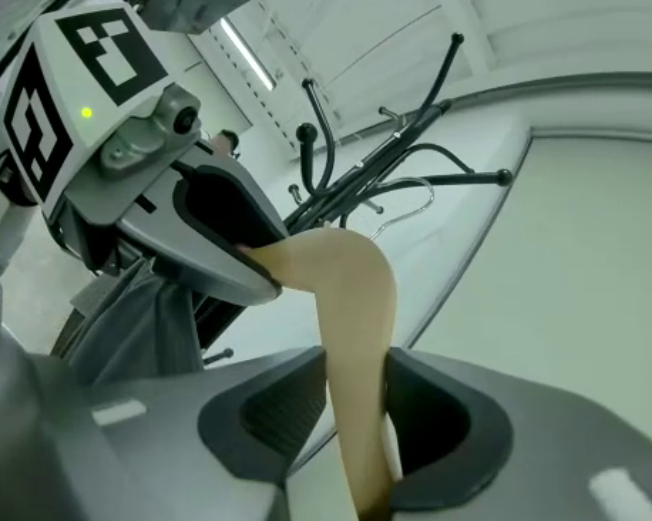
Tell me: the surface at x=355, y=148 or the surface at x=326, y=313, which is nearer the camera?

surface at x=326, y=313

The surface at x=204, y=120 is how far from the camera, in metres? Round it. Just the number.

3.5

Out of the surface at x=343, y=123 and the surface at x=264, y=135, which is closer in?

surface at x=343, y=123

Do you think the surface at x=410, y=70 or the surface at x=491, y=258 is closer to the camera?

surface at x=491, y=258

